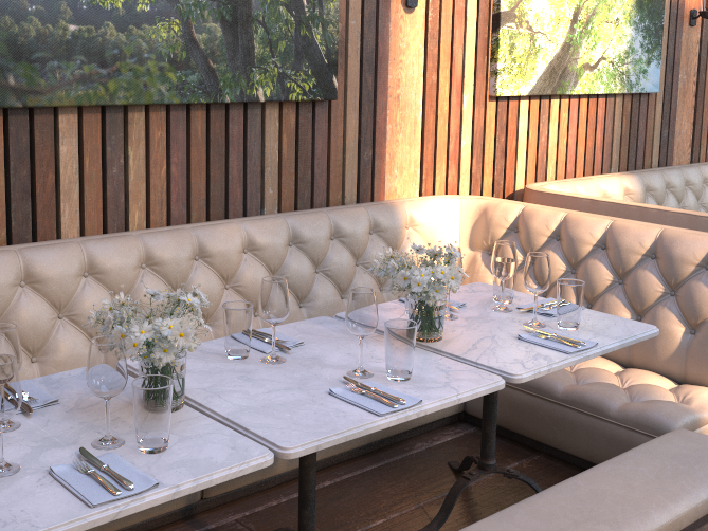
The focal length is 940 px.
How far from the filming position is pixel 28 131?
3.35 m

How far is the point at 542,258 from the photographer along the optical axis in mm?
3097

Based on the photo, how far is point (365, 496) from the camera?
11.2ft

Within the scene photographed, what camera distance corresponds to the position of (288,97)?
4049mm

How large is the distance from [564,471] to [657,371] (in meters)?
0.61

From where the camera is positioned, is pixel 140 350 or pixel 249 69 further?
pixel 249 69

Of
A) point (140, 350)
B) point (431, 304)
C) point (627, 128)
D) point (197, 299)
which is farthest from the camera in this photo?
point (627, 128)

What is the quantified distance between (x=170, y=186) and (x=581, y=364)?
1.85 m

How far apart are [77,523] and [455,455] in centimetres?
219

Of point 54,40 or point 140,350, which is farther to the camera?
point 54,40

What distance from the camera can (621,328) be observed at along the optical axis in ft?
10.4

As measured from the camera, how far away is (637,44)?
582 cm

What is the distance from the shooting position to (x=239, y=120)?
3976mm

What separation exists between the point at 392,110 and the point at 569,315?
1824 millimetres

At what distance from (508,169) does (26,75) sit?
287 centimetres

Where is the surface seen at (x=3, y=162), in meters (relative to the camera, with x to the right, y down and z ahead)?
(-1.26, -0.37, 3.31)

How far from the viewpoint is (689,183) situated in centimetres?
625

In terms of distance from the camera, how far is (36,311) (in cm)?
324

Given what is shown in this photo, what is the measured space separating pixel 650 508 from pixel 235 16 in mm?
2430

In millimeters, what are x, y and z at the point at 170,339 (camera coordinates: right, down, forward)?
(-428, 171, 2194)

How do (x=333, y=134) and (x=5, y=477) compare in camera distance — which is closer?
(x=5, y=477)

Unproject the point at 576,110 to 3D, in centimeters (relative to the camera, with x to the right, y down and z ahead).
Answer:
(133, -93, 561)

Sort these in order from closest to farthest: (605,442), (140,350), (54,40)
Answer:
(140,350) → (54,40) → (605,442)
